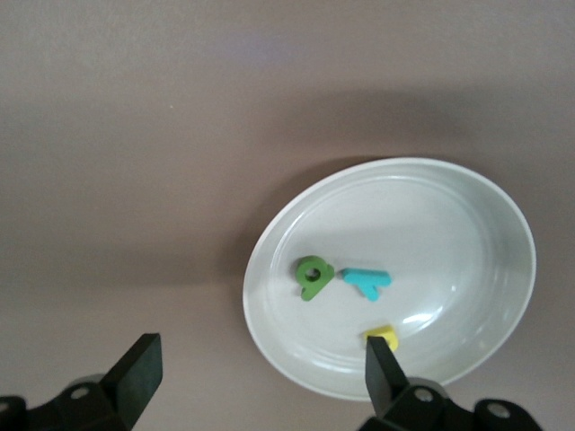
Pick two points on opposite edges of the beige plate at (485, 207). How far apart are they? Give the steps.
Actual size ~ 19.7 cm
Edges: (242, 306), (535, 248)
Apparent size = sqrt((535 - 242)**2 + (306 - 248)**2) = 299 px
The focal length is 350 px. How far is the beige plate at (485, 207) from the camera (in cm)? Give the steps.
Distance from the camera = focal length * actual size / apparent size = 350 * 19.7 / 299 = 23.1 cm
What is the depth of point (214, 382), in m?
0.300
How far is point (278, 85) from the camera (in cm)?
20.5
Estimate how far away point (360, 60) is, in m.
0.201
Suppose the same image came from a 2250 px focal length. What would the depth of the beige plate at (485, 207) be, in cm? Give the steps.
Distance from the camera = focal length * actual size / apparent size = 2250 * 19.7 / 299 = 148.2 cm
